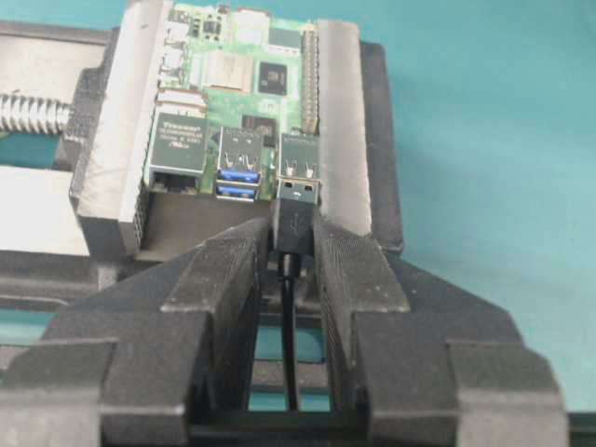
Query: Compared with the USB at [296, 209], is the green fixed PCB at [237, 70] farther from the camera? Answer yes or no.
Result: yes
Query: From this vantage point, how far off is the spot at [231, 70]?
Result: 217 millimetres
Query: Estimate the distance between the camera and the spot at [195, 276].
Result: 105 millimetres
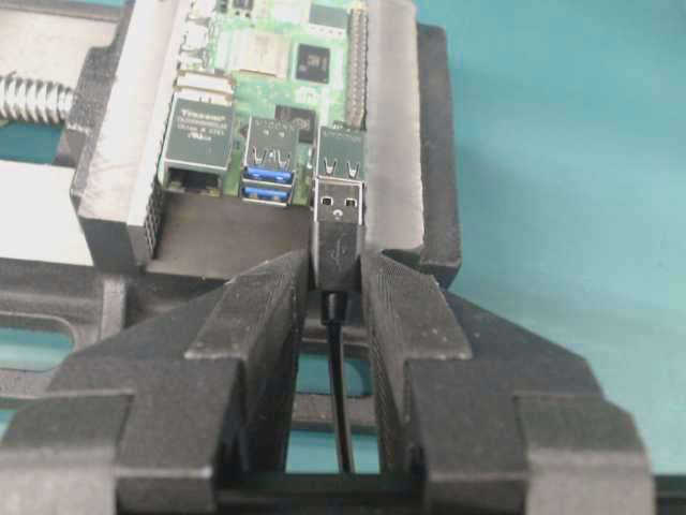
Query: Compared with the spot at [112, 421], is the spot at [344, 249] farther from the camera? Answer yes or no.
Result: yes
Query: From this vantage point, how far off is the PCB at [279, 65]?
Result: 212 millimetres
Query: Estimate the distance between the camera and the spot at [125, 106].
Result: 195 millimetres
